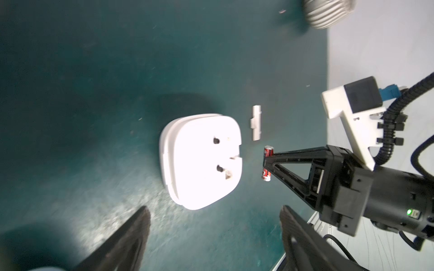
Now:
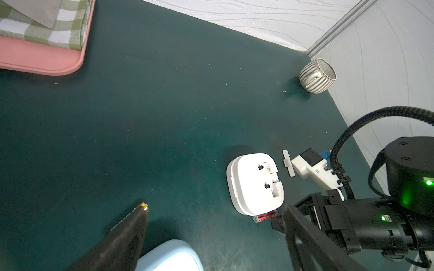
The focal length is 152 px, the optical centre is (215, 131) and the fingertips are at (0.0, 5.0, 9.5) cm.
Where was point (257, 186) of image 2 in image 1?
[205, 168]
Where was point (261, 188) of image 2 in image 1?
[212, 171]
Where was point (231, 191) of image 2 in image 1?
[163, 174]
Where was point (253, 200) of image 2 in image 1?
[192, 190]
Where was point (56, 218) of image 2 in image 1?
out of view
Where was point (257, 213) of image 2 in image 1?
[195, 209]
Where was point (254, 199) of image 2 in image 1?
[194, 188]
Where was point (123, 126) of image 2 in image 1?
out of view
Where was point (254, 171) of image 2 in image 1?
[207, 145]
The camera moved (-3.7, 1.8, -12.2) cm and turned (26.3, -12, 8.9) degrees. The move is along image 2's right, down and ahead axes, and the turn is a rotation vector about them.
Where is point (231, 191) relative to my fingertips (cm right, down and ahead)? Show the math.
In image 1: (163, 174)
Lens distortion: small
With the camera's turn undone = (163, 174) rotated by (-26.3, 12, -8.9) degrees = (202, 271)
Parallax in y = 271 - 191 = 80 px
Pixels from centre = 271 - 131 = 140 px
Depth = (focal length * move down - pixels from centre * move ahead) / parallax = (152 * 1.8 - 140 * (-12.2)) / 80 = (273.6 - (-1708)) / 80 = 1981.6 / 80 = 24.8 cm
Right of the camera ≈ 2.7 cm
Down from the camera ≈ 9.3 cm
From the fingertips = (right, down, depth) - fingertips = (2.7, 9.3, 24.8) - (0.0, 5.0, 9.5) = (2.7, 4.3, 15.3) cm
Would closing now pinch that exact spot? no
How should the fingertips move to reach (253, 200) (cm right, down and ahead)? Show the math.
In image 1: (192, 190)
Lens distortion: small
With the camera's turn undone = (192, 190) rotated by (-26.3, 12, -8.9) degrees = (242, 298)
Parallax in y = 298 - 200 = 98 px
Pixels from centre = 298 - 131 = 167 px
Depth = (focal length * move down - pixels from centre * move ahead) / parallax = (152 * 1.8 - 167 * (-12.2)) / 98 = (273.6 - (-2037.4)) / 98 = 2311 / 98 = 23.6 cm
Right of the camera ≈ 6.1 cm
Down from the camera ≈ 10.1 cm
From the fingertips = (right, down, depth) - fingertips = (6.1, 10.1, 23.6) - (0.0, 5.0, 9.5) = (6.1, 5.1, 14.1) cm
Would closing now pinch that exact spot? no
